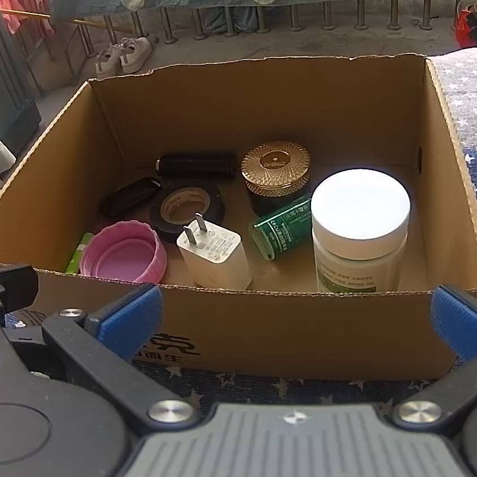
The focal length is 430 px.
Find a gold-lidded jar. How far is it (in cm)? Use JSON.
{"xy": [277, 174], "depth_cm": 34.9}
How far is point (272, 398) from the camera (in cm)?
26.2
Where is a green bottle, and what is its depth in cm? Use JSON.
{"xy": [284, 228], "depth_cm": 33.1}
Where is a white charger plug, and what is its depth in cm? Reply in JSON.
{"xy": [214, 259], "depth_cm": 28.9}
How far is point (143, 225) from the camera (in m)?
0.336
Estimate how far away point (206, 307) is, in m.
0.218
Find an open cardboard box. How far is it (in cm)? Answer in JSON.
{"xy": [267, 97], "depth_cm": 35.7}
